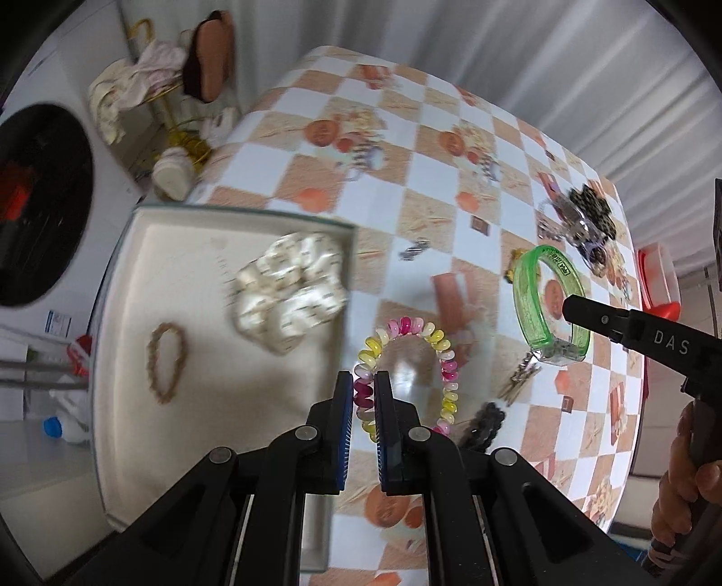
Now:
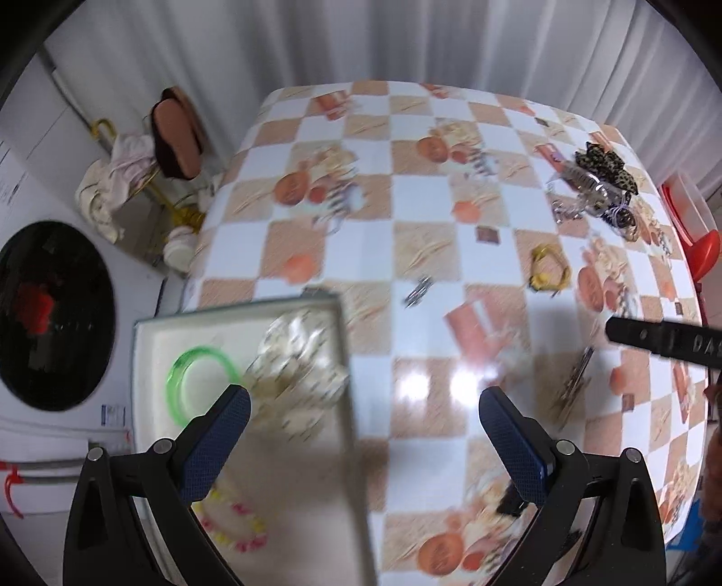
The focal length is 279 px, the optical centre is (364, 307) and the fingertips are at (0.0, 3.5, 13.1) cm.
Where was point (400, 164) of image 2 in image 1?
[421, 145]
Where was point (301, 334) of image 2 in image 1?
[312, 252]
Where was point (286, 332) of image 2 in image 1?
[298, 245]
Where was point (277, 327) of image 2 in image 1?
[290, 240]
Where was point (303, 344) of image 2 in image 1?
[311, 260]
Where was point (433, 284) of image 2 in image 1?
[428, 248]
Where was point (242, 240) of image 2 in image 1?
[264, 161]
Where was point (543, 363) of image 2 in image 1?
[503, 344]
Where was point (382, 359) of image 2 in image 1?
[371, 296]
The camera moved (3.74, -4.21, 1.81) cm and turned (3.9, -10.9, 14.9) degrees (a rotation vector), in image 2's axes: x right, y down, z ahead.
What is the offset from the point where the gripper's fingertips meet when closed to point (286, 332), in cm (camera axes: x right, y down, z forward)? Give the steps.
In image 1: (298, 245)
Lens distortion: small
Corrected for the turn = (298, 245) rotated by (-3.9, 10.9, -14.9) degrees = (341, 278)
Parallax in x = 341 - 286 = 55 px
Pixels from centre = 341 - 364 = -23 px
Depth = (focal length * move right - pixels from centre * move ahead) / parallax = (279 * 3.74 - (-23) * 1.81) / 55 = (1043.46 - (-41.63)) / 55 = 1085.09 / 55 = 19.7 cm
Right of the camera = (x - centre x) * depth / focal length = (286 - 364) * 19.7 / 279 = -5.5 cm
Down from the camera = (y - centre y) * depth / focal length = (332 - 307) * 19.7 / 279 = 1.8 cm
Offset = (right, down, depth) - fingertips = (-5.5, 1.8, 19.7) - (0.0, 3.5, 13.1) = (-5.5, -1.7, 6.6) cm
Between the fingers? no
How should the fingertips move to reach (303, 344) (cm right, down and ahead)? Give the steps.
In image 1: (311, 260)
Lens distortion: small
Corrected for the turn = (311, 260) rotated by (-3.9, 10.9, -14.9) degrees = (357, 288)
Parallax in y = 288 - 344 = -56 px
Pixels from centre = 288 - 307 = -19 px
Depth = (focal length * move down - pixels from centre * move ahead) / parallax = (279 * (-4.21) - (-19) * 1.81) / (-56) = (-1174.59 - (-34.39)) / (-56) = -1140.2 / (-56) = 20.4 cm
Right of the camera = (x - centre x) * depth / focal length = (303 - 364) * 20.4 / 279 = -4.5 cm
Down from the camera = (y - centre y) * depth / focal length = (344 - 307) * 20.4 / 279 = 2.7 cm
Offset = (right, down, depth) - fingertips = (-4.5, 2.7, 20.4) - (0.0, 3.5, 13.1) = (-4.5, -0.8, 7.3) cm
Between the fingers? no
